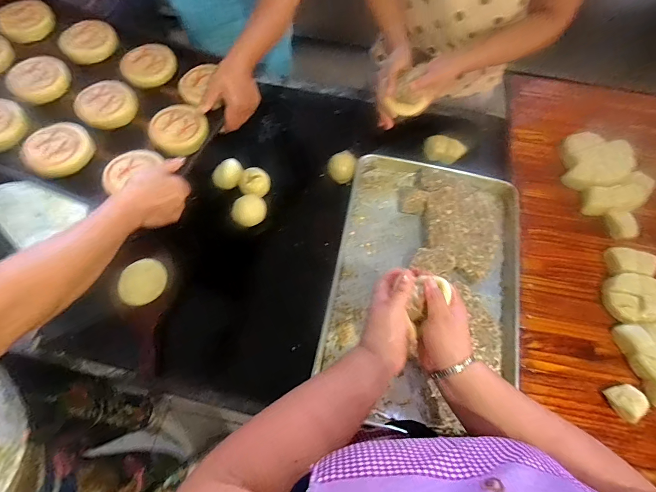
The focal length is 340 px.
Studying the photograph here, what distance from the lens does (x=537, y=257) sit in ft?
2.59

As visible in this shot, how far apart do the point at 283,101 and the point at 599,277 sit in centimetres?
94.0

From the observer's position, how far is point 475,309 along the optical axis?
0.71 m

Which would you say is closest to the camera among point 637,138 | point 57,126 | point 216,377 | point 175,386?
point 57,126

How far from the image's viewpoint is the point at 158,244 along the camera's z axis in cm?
81.0

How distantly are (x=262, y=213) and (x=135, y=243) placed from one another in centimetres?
29.5

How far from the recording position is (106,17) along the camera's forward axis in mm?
1122

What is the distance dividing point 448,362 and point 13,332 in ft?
1.61

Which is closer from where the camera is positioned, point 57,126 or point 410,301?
point 410,301

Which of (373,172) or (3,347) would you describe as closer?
(3,347)

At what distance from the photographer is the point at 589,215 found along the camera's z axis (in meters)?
0.83

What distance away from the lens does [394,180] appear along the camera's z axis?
0.89 meters

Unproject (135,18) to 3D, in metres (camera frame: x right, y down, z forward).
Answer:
(-0.641, -0.758, 1.155)

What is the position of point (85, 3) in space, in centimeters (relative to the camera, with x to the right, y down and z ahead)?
(-75.5, -75.5, 108.4)

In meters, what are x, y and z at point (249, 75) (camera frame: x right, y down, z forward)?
(-0.147, -0.323, 0.650)

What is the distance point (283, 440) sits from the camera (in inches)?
13.16

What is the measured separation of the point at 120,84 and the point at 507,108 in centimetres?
98.5

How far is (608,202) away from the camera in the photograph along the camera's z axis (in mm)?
842

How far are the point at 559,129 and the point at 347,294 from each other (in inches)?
28.77

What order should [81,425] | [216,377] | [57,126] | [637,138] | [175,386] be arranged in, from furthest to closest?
[637,138] → [81,425] → [216,377] → [175,386] → [57,126]

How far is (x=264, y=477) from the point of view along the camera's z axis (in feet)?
1.03

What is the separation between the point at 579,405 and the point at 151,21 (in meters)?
1.62

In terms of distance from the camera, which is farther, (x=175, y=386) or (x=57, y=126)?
(x=175, y=386)
